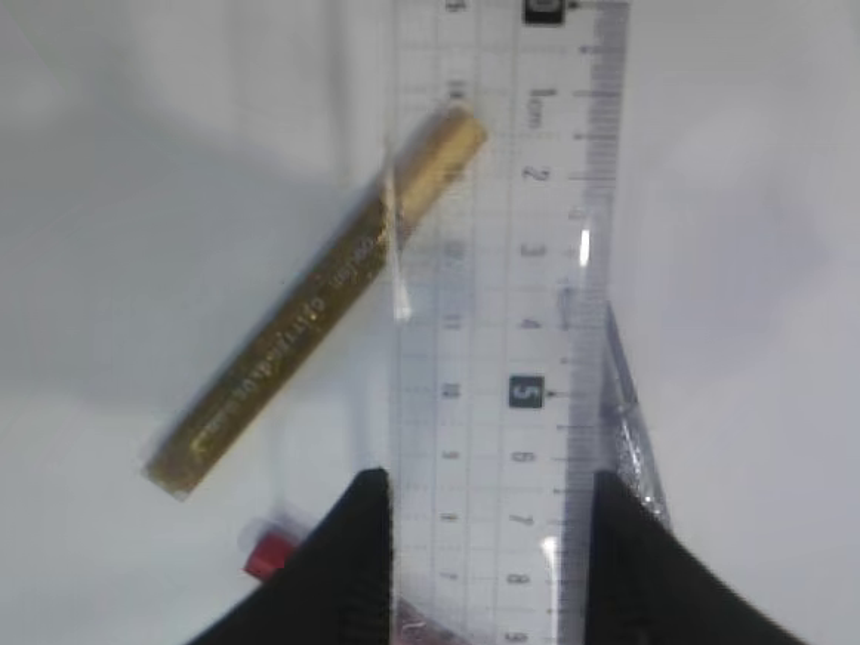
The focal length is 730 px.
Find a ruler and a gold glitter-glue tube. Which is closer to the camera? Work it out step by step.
Ruler: at (501, 274), depth ≈ 10.6 cm
Gold glitter-glue tube: at (341, 277), depth ≈ 19.3 cm
Comparison: 10.6 < 19.3
Closer to the camera: ruler
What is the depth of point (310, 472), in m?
0.21
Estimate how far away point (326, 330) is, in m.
0.20
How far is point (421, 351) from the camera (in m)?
0.11
